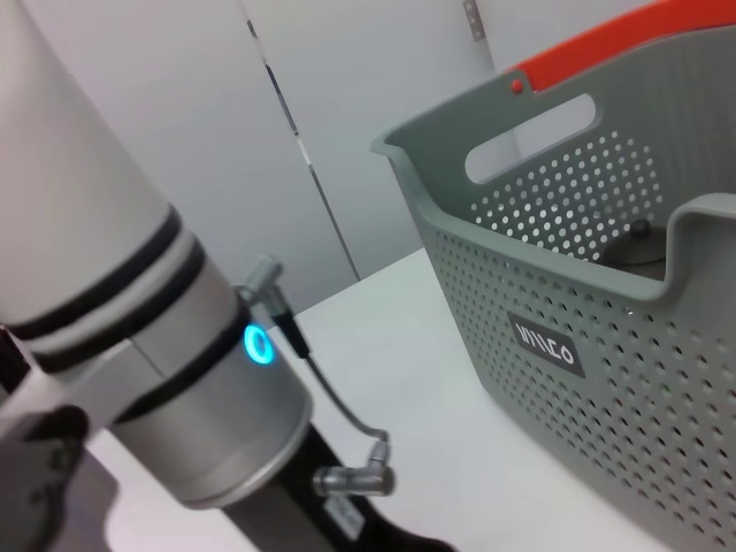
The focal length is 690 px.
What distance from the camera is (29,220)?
0.202 metres

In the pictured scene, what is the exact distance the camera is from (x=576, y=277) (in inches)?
10.11

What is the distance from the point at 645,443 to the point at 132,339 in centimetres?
20.3

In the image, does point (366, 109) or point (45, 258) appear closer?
point (45, 258)

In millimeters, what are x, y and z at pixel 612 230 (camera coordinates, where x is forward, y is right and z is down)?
(526, 178, -37)

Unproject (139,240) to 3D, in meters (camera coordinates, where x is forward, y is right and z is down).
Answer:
(0.221, -0.074, -0.012)

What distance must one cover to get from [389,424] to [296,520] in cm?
23.0

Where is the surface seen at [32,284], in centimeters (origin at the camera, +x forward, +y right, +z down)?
(20.8, -10.1, 0.1)

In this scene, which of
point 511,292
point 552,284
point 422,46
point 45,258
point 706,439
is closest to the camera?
point 45,258

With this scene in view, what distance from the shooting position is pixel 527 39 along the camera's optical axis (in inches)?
28.59

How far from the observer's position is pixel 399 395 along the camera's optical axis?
1.702 feet

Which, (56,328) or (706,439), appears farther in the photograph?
(706,439)

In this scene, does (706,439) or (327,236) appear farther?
(327,236)

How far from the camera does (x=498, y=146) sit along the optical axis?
0.831 m

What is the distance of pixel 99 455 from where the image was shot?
2.033 feet

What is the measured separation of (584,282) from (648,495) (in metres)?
0.115

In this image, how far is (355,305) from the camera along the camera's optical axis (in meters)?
0.694

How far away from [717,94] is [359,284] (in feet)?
1.252

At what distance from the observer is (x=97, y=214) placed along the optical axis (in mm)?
212

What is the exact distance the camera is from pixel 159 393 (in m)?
0.231

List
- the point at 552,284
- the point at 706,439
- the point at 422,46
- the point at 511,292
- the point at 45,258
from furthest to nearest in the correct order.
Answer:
the point at 422,46 > the point at 511,292 > the point at 552,284 > the point at 706,439 > the point at 45,258

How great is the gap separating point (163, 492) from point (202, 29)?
1.538 ft

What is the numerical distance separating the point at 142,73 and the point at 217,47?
0.271 ft
